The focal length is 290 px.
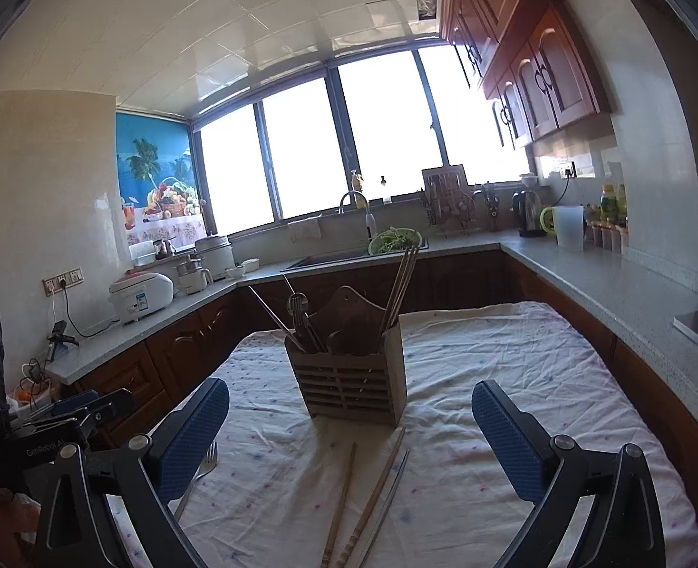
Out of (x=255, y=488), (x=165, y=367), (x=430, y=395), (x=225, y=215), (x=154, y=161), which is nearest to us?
(x=255, y=488)

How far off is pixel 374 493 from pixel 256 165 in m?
2.417

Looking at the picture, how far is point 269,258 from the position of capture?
2148mm

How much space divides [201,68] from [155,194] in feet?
3.237

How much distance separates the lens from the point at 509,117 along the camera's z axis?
4.165 ft

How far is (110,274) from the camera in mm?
1276

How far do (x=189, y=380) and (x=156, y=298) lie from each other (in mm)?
439

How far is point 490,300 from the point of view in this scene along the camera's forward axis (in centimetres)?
130.6

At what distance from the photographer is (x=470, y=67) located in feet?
4.335

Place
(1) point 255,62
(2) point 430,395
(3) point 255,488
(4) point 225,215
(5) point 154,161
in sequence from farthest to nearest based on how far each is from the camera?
1. (4) point 225,215
2. (5) point 154,161
3. (1) point 255,62
4. (2) point 430,395
5. (3) point 255,488

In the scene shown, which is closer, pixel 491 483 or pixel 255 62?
pixel 491 483

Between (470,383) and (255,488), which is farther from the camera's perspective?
(470,383)

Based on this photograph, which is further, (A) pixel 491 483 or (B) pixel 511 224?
(B) pixel 511 224

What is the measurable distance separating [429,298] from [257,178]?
170.1 centimetres

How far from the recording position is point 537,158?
1612 millimetres

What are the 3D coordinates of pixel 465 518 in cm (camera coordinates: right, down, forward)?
(11.4, 22.5, 19.8)

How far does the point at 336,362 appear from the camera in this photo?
0.370 m

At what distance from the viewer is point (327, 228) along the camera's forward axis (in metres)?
1.976

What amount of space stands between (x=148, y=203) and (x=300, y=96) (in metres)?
1.425

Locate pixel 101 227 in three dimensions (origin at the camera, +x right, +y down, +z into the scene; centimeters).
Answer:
(-143.7, -34.6, 122.2)

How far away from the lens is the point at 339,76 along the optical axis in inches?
72.97

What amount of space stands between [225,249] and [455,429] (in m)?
1.911

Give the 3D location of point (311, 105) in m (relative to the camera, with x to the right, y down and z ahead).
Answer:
(-0.291, -1.399, 1.984)
